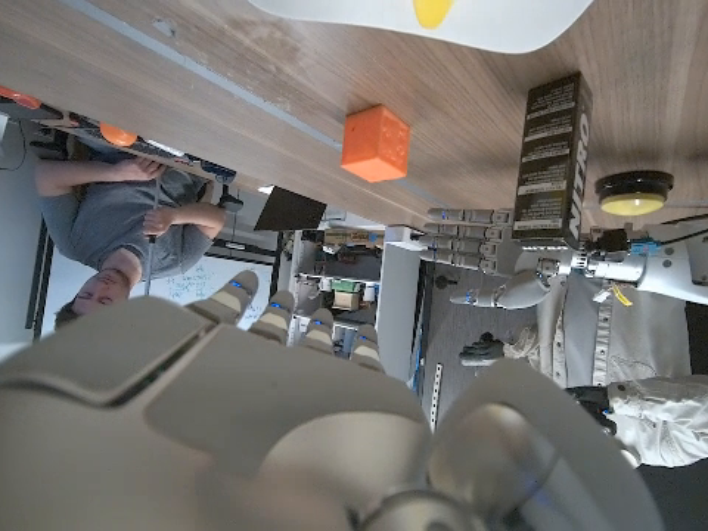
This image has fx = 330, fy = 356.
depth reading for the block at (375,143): 33.9 cm
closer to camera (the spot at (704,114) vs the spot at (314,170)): The spot at (704,114)
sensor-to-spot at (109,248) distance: 132.6 cm
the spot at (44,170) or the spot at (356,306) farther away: The spot at (356,306)
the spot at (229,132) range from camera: 46.2 cm
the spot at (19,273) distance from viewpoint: 160.6 cm
